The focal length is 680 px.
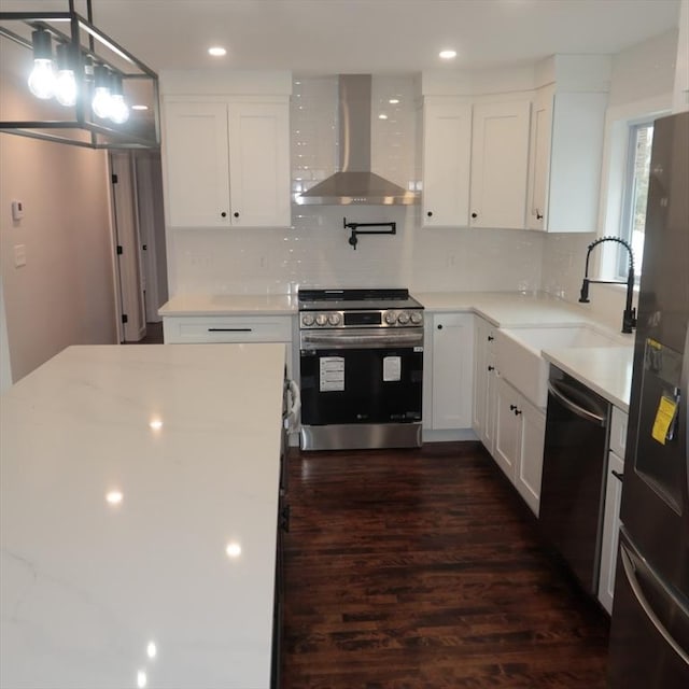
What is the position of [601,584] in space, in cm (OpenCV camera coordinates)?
(95, 89, 253)

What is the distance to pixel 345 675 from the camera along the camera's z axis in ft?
7.75

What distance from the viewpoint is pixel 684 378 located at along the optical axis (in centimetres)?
154

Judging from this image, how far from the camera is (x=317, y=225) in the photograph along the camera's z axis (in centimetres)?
486

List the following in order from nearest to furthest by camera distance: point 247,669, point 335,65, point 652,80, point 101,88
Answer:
point 247,669 < point 101,88 < point 652,80 < point 335,65

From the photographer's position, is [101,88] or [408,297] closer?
[101,88]

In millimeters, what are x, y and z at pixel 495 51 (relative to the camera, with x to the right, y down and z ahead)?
(847, -1642, 3824)

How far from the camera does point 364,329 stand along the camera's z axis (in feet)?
14.1

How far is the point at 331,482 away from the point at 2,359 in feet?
6.98

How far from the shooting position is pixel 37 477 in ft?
5.47

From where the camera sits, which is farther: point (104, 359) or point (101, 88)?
point (104, 359)

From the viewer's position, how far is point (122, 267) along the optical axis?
7625 mm

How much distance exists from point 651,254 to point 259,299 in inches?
125

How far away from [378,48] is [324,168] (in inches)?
43.7

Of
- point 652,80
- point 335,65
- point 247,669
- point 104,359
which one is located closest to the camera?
point 247,669

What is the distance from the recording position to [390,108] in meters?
4.70

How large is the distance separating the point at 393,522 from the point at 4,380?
250 cm

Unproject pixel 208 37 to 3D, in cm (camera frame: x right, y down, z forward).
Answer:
(-70, -157, 350)

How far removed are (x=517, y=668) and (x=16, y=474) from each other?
178cm

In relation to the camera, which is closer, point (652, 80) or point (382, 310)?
point (652, 80)

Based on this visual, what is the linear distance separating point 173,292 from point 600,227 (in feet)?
9.46

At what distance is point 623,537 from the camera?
6.72ft

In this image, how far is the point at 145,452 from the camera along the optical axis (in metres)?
1.83
